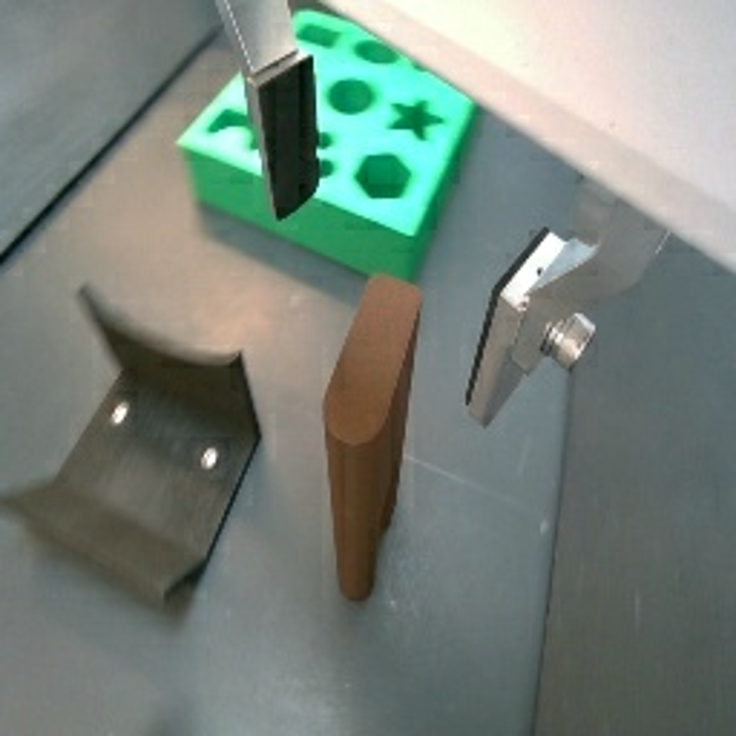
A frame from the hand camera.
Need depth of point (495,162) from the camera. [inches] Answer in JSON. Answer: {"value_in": 18.8}
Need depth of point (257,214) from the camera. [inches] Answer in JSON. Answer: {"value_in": 16.5}
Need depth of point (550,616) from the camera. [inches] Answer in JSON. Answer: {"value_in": 10.4}
